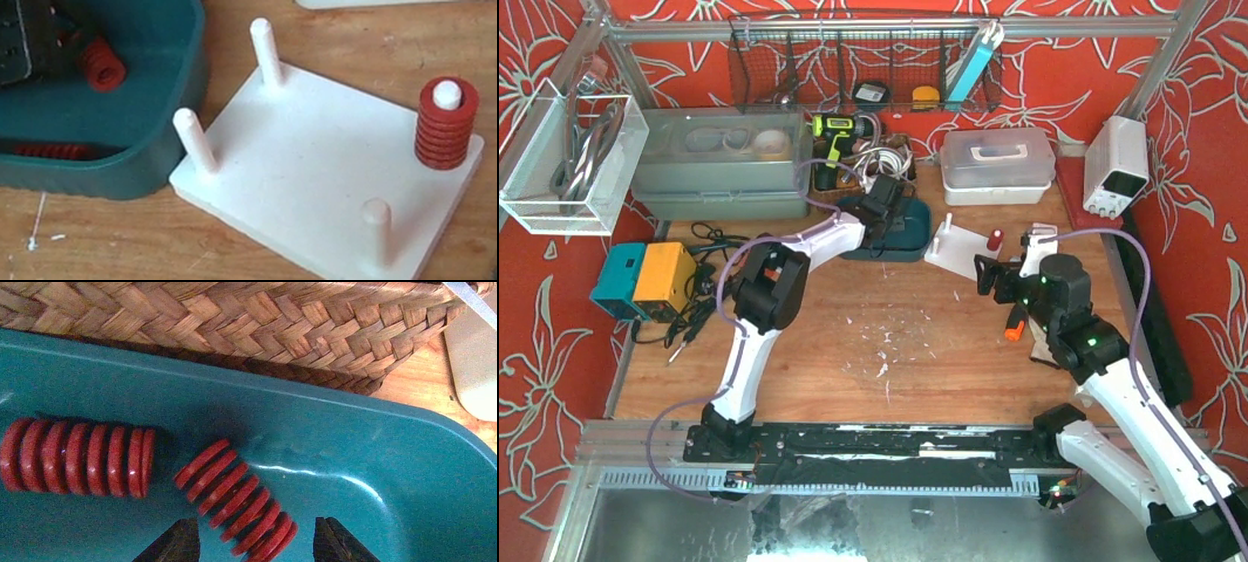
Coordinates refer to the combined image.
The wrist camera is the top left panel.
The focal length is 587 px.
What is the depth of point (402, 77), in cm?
41.0
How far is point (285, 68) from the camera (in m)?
0.419
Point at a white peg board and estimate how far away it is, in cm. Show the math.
Position in the image: (328, 184)
Opposite edges: (235, 95), (453, 214)
Size in pixels = sqrt((453 - 235)^2 + (214 - 95)^2) = 248 px
Real size ≈ 16.0 cm
Distance = focal length * real size / size in pixels = 587 * 16.0 / 248 = 37.9 cm
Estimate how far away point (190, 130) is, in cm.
33.9
